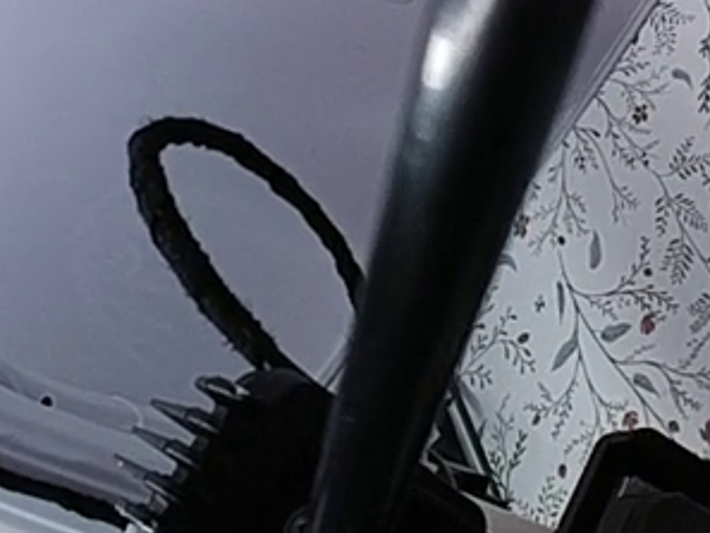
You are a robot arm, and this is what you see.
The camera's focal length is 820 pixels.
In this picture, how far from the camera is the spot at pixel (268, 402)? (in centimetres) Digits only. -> 11.1
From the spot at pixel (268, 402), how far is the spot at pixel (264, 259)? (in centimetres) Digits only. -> 59.1
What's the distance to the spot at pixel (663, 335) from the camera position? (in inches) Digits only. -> 17.4
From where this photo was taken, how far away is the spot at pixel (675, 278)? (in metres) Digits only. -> 0.446
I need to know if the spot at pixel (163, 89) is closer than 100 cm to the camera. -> Yes
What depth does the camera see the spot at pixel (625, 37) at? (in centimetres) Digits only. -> 54.2
